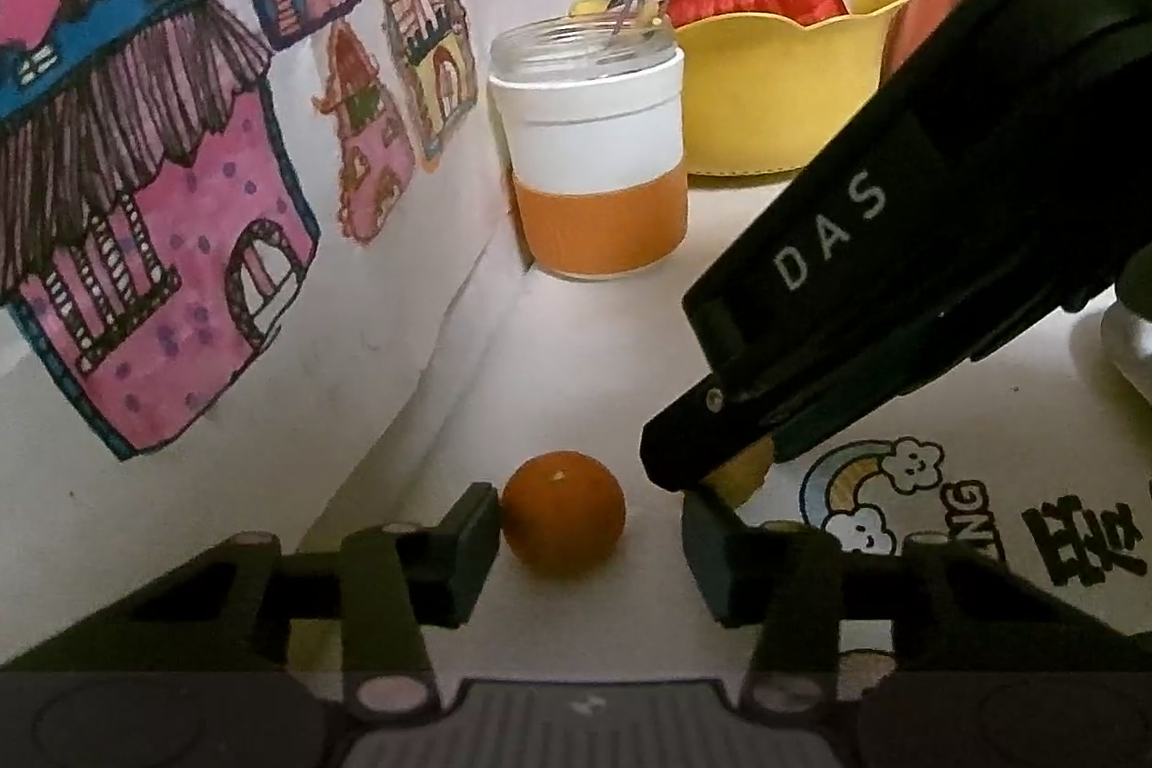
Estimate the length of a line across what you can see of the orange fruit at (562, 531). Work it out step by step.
Physical span: about 3.3 cm
Opposite edges: (562, 451), (562, 578)
Span in the image = 578 - 451 = 127 px
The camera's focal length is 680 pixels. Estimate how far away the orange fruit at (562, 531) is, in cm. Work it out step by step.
Distance = focal length * physical span / span in the image = 680 * 3.3 / 127 = 17.7 cm
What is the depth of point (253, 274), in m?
0.131
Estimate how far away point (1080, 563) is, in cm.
13.6
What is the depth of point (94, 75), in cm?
8.7
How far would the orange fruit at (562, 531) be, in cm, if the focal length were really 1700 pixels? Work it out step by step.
Distance = focal length * physical span / span in the image = 1700 * 3.3 / 127 = 44.2 cm
